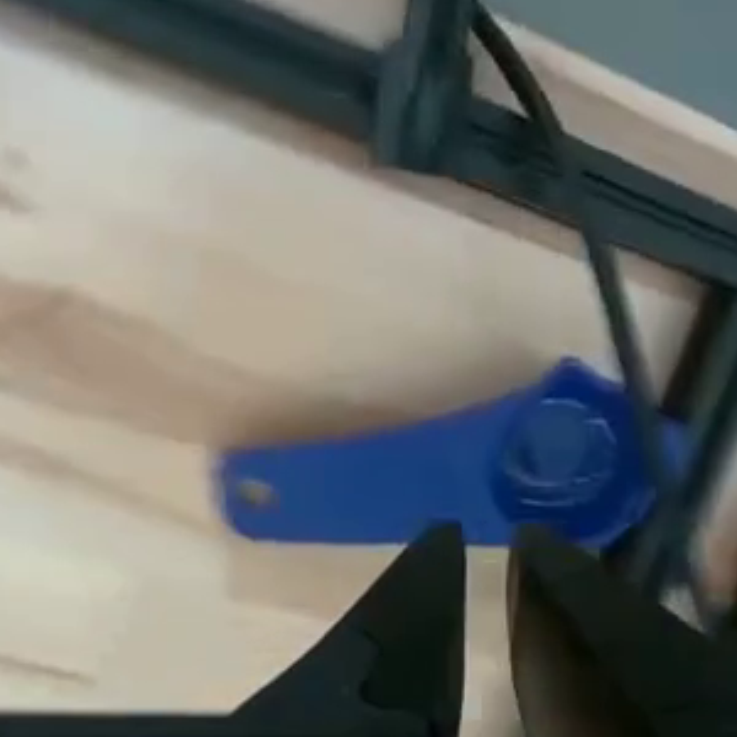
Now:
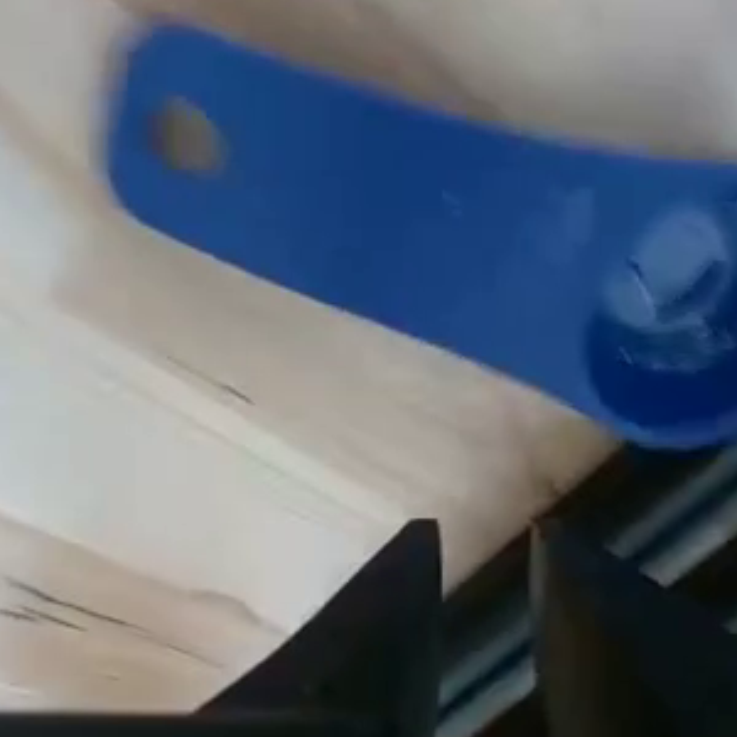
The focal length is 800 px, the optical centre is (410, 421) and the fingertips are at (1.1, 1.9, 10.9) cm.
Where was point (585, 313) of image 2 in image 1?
[487, 481]
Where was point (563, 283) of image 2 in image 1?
[468, 472]
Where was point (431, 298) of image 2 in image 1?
[403, 508]
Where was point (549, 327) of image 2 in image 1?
[468, 496]
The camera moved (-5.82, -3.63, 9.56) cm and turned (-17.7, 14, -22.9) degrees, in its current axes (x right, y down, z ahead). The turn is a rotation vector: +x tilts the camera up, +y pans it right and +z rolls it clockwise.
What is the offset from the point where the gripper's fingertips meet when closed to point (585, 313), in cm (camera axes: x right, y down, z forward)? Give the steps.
Match in image 1: (487, 481)
Lens distortion: small
With the camera's turn undone = (487, 481) rotated by (17.7, -14, 22.9) degrees = (314, 222)
Parallax in x = 314 − 585 = -271 px
Pixels from centre = 314 − 410 = -96 px
Depth = (focal length × move right − pixels from centre × move ahead) ÷ parallax = (800 × (-5.82) − (-96) × 9.56) ÷ (-271) = (-4656 − (-917.76)) ÷ (-271) = -3738.24 ÷ (-271) = 13.8 cm
Right of the camera = (x − centre x) × depth ÷ focal length = (585 − 410) × 13.8 ÷ 800 = 3.0 cm
Down from the camera = (y − centre y) × depth ÷ focal length = (313 − 421) × 13.8 ÷ 800 = -1.9 cm
From the fingertips = (right, down, depth) − fingertips = (3.0, -1.9, 13.8) − (1.1, 1.9, 10.9) = (1.9, -3.8, 2.9) cm
Would the fingertips close on that exact spot? no
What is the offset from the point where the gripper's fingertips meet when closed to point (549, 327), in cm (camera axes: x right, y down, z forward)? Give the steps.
Match in image 1: (468, 496)
Lens distortion: small
With the camera's turn undone = (468, 496) rotated by (17.7, -14, 22.9) degrees = (290, 228)
Parallax in x = 290 − 549 = -259 px
Pixels from centre = 290 − 410 = -120 px
Depth = (focal length × move right − pixels from centre × move ahead) ÷ parallax = (800 × (-5.82) − (-120) × 9.56) ÷ (-259) = (-4656 − (-1147.2)) ÷ (-259) = -3508.8 ÷ (-259) = 13.5 cm
Right of the camera = (x − centre x) × depth ÷ focal length = (549 − 410) × 13.5 ÷ 800 = 2.3 cm
Down from the camera = (y − centre y) × depth ÷ focal length = (327 − 421) × 13.5 ÷ 800 = -1.6 cm
From the fingertips = (right, down, depth) − fingertips = (2.3, -1.6, 13.5) − (1.1, 1.9, 10.9) = (1.2, -3.5, 2.6) cm
Would the fingertips close on that exact spot? no
